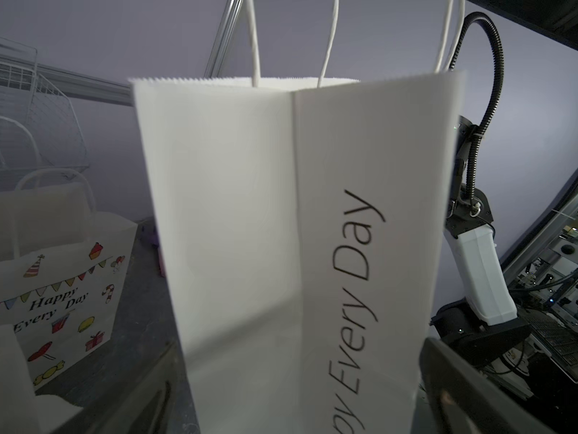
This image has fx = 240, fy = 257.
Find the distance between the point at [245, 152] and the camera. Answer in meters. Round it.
It's roughly 0.09 meters from the lens.
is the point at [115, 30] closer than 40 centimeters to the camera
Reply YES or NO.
NO
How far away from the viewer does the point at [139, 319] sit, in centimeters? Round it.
Maybe 57 centimeters.
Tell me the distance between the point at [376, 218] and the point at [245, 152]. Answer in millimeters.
56 millimeters or so.
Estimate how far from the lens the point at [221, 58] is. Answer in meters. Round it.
About 0.76 meters.
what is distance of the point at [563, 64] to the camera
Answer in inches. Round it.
It's 21 inches away.
